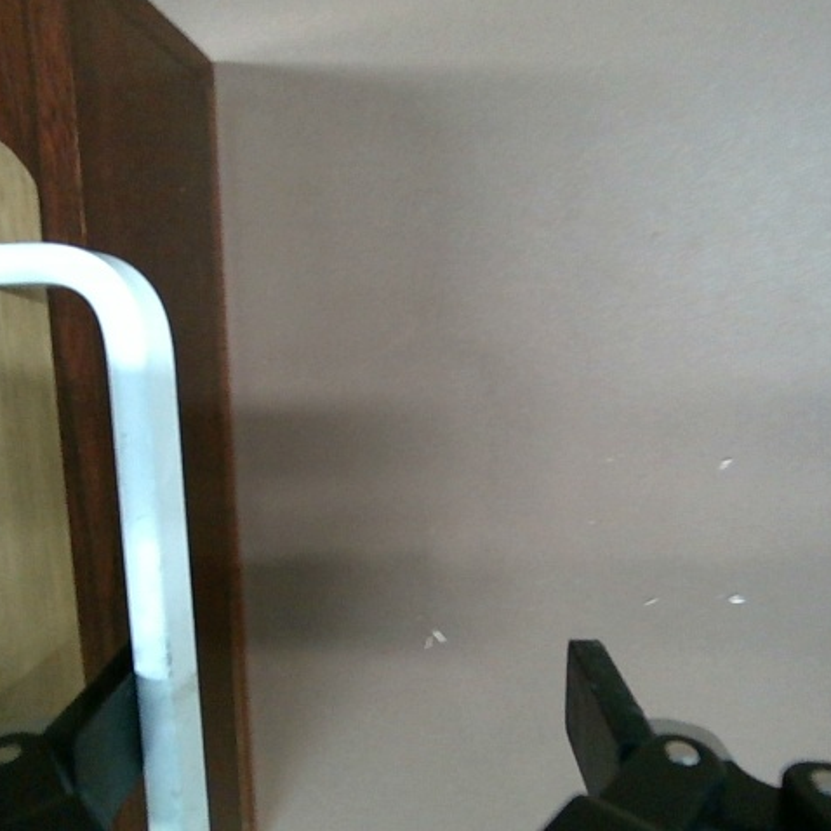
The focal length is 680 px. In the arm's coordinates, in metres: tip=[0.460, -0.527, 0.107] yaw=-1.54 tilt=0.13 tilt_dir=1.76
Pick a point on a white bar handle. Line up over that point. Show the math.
White bar handle: at (124, 301)
Going straight down, the gripper lands at: (423, 541)
Offset right in the image ≈ -0.036 m
Offset up in the image ≈ 0.089 m
Image right, in the arm's axes = (cos(yaw), sin(yaw)) = (cos(-1.54), sin(-1.54)) = (0.031, -1.000)
Image up, in the arm's axes = (-sin(yaw), cos(yaw)) = (1.000, 0.031)
Move = offset right × image right + offset up × image up = -0.036 × (0.031, -1.000) + 0.089 × (1.000, 0.031) = (0.088, 0.039) m
New position = tip + move = (0.460, -0.527) + (0.088, 0.039) = (0.548, -0.488) m
Length of the move = √(0.088² + 0.039²) = 0.096 m
Lined up before the move (within 0.02 m)? 0.096 ≥ 0.02, so no
